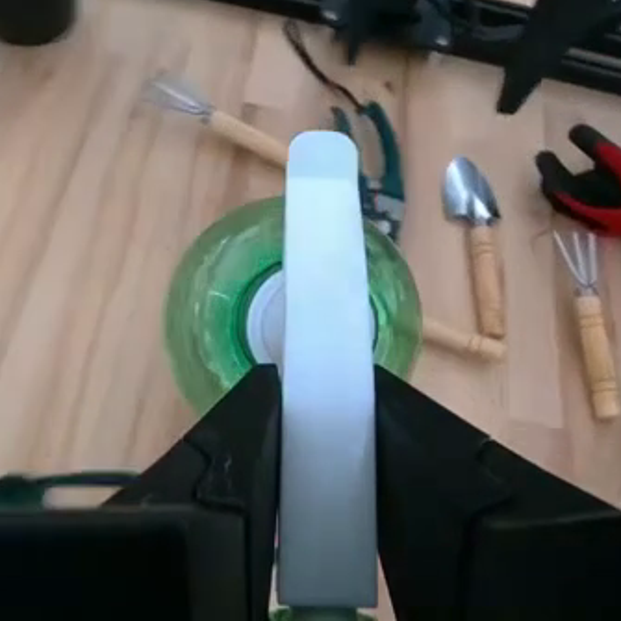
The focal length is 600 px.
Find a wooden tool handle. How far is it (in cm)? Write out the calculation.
Position in the image: (590, 321)
Endpoints: (585, 294), (609, 418)
Size in pixels = √((609 − 585)² + (418 − 294)²) = 126 px
True size ≈ 9.3 cm
Depth = focal length × true size ÷ size in pixels = 600 × 9.3 ÷ 126 = 44.3 cm
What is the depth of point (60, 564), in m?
0.035
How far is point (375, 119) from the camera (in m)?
0.508
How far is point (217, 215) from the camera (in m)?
0.464
